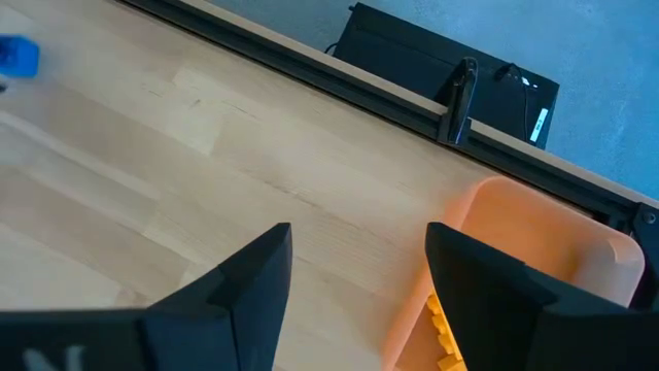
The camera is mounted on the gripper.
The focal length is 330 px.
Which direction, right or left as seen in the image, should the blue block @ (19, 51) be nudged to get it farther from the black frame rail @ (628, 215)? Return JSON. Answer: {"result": "left"}
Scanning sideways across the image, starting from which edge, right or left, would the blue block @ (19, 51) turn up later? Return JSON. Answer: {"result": "right"}
